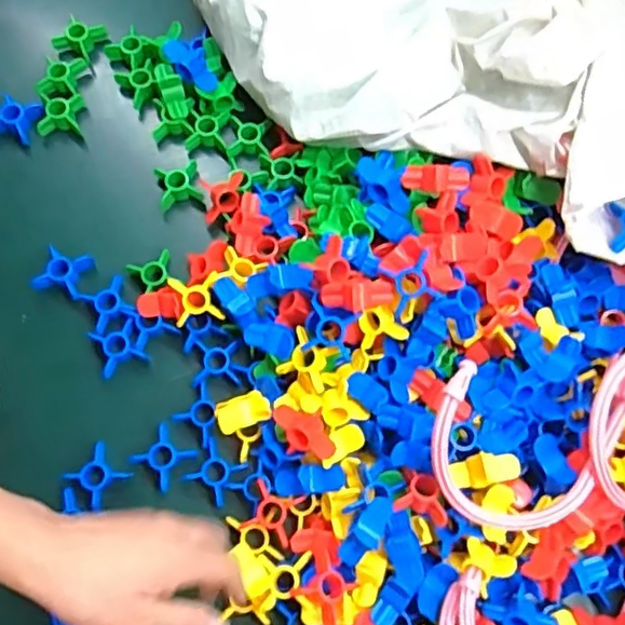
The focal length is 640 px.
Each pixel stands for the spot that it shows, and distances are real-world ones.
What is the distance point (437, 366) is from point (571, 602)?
0.22 meters

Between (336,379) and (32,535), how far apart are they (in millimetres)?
246

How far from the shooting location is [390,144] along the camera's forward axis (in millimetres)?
555

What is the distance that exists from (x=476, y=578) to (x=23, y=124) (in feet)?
1.90

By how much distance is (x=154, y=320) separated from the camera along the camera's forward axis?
561 mm

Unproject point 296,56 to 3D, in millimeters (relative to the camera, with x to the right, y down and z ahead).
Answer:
(-14, -228, 567)

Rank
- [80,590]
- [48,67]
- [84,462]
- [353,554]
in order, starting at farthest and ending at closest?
[48,67] → [84,462] → [353,554] → [80,590]

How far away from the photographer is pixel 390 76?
549mm

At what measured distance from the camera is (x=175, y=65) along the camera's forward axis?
23.94 inches

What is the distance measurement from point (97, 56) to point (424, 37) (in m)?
0.34

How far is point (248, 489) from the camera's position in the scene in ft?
1.73

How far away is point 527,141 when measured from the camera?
509 millimetres

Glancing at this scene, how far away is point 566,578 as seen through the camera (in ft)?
1.61

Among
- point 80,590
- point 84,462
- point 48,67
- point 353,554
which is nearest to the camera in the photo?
point 80,590

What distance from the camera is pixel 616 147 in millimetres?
472

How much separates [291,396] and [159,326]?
13.5 centimetres

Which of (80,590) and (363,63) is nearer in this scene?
(80,590)

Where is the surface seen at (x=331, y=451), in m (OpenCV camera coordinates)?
(0.015, 0.109, 0.499)

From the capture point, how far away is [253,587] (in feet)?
1.57

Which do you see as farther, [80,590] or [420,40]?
[420,40]

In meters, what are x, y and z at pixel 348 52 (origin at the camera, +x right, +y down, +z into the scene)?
(0.032, -0.229, 0.559)

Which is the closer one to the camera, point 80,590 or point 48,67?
point 80,590

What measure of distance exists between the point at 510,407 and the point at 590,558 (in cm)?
13.6
